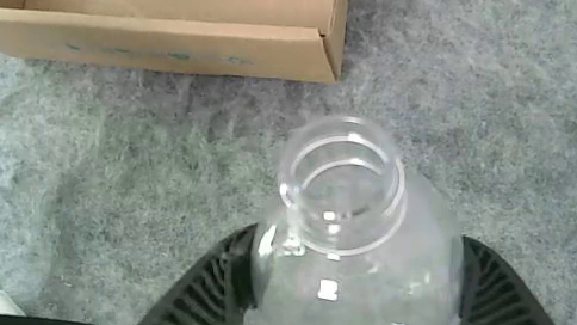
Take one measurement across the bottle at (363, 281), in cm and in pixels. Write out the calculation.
True span ≈ 4.7 cm
Edge pixels: (254, 281), (460, 281)
Span in the image = 460 - 254 = 206 px
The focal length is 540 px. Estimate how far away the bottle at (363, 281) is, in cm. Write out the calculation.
Distance = focal length · true span / span in the image = 540 · 4.7 / 206 = 12.3 cm
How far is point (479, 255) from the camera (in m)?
0.124
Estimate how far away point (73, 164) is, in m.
0.243
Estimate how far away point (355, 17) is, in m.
0.249
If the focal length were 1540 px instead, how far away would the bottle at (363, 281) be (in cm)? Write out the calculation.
Distance = focal length · true span / span in the image = 1540 · 4.7 / 206 = 35.1 cm
